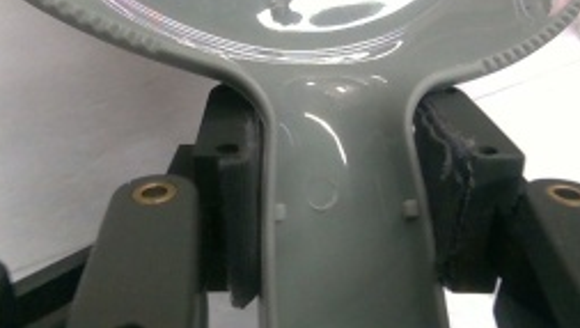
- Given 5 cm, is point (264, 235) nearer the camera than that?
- No
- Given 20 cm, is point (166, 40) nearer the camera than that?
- Yes
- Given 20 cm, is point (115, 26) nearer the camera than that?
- Yes
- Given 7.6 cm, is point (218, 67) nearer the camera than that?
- No
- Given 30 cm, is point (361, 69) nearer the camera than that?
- Yes
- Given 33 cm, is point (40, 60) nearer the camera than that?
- Yes
